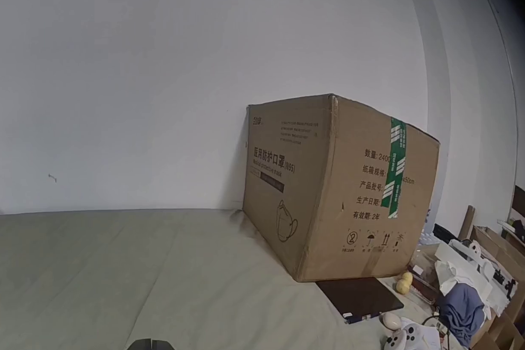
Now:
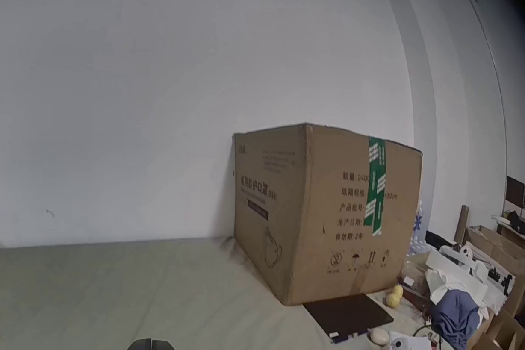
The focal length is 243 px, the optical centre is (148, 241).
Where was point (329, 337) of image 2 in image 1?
[343, 317]
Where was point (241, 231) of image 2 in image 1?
[251, 204]
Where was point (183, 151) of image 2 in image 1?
[194, 118]
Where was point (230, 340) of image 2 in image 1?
[243, 314]
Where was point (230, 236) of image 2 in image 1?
[239, 210]
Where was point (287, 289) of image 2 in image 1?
[300, 265]
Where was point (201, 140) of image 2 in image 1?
[214, 109]
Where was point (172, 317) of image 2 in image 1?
[182, 287]
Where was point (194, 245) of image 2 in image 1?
[202, 216]
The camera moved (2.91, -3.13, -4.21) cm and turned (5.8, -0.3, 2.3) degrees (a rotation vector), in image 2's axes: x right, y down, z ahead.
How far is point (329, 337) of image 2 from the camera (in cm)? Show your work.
Match in image 1: (343, 317)
Lens distortion: too large to triangulate
Depth by eye ≈ 46.7 cm
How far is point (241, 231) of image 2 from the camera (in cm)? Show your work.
Match in image 1: (251, 204)
Lens distortion: too large to triangulate
Depth by eye ≈ 105.7 cm
